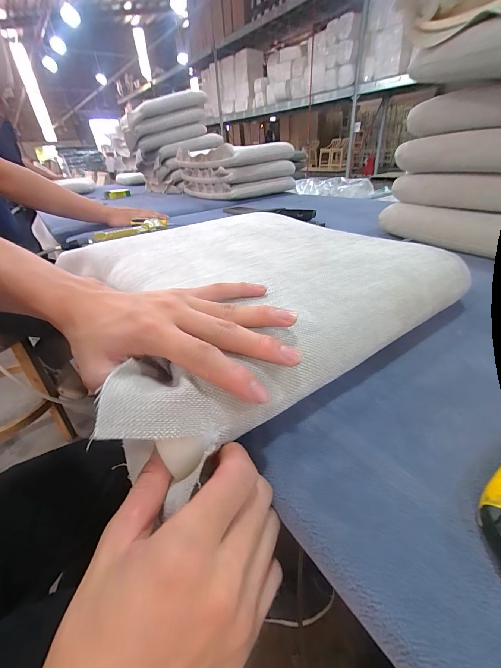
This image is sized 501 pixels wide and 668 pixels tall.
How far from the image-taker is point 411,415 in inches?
8.74

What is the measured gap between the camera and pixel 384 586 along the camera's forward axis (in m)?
0.14

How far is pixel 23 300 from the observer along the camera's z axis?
244 millimetres

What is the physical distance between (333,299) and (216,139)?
5.624 ft

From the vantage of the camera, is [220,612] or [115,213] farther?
[115,213]

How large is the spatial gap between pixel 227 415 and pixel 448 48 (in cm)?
61.8

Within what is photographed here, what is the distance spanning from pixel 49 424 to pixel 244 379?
57.01 inches

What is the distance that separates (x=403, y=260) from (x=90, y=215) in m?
0.89

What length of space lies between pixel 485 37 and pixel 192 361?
1.885ft

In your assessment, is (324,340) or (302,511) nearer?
(302,511)

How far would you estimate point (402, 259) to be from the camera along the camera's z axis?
32.1cm

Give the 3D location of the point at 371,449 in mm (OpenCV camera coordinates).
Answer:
(86, 82, 200)

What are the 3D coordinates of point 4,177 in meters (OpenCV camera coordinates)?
(-0.656, -0.418, 0.754)

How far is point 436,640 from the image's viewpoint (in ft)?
0.40

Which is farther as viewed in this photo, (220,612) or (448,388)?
(448,388)

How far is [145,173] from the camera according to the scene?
1816 mm

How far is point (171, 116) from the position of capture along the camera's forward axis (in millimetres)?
1490

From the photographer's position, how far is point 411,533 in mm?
155

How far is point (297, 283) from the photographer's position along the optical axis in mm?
287

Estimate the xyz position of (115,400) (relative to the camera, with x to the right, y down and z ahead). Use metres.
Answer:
(-0.083, 0.041, 0.174)

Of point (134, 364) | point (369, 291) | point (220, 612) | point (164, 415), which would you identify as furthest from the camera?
point (369, 291)

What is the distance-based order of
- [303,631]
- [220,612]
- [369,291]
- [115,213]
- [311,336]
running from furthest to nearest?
1. [115,213]
2. [303,631]
3. [369,291]
4. [311,336]
5. [220,612]

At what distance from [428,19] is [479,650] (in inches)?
30.13
